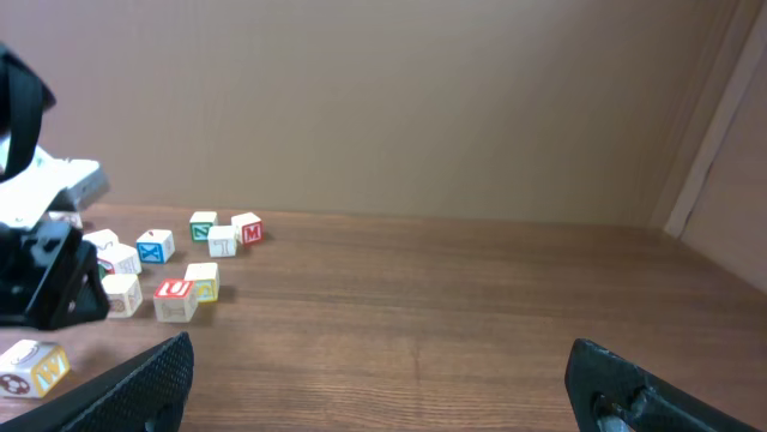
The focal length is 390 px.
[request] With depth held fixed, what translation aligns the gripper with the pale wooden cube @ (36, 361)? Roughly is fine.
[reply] 10 inches left, then 6 inches down
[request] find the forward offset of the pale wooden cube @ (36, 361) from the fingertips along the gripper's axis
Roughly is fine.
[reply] 6 inches
